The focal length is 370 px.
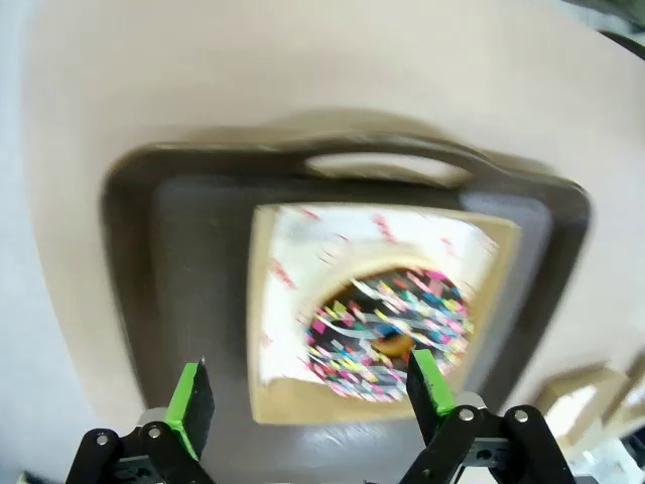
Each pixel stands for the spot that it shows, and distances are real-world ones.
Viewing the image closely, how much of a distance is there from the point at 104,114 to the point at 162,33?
0.054 metres

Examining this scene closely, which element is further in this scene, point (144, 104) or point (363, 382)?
point (363, 382)

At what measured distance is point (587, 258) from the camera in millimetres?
253

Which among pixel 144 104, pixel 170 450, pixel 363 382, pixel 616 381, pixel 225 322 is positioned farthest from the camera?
pixel 616 381

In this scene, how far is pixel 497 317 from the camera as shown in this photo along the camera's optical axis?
256 millimetres

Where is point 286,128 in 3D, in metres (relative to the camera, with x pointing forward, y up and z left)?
(0.184, 0.063, 0.015)

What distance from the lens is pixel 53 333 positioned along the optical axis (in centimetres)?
22.2

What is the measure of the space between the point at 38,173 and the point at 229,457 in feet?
0.938

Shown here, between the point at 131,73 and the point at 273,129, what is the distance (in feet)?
0.273

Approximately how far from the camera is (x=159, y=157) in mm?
160

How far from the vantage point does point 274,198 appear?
0.196 meters

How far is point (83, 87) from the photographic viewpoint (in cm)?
15.7

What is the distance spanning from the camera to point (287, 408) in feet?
0.730

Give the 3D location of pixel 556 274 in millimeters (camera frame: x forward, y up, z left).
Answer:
(221, -18, -171)

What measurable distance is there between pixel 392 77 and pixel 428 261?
0.101 metres

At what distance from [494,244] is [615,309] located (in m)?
0.251

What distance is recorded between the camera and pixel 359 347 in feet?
0.617

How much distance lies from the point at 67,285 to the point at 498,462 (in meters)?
0.255

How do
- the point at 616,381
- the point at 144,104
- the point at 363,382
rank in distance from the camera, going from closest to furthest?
the point at 144,104
the point at 363,382
the point at 616,381

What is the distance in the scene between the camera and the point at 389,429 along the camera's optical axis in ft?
0.992

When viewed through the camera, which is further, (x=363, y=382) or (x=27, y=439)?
(x=27, y=439)

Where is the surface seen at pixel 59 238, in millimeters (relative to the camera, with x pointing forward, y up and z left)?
(192, 7, 161)

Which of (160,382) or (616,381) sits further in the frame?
(616,381)
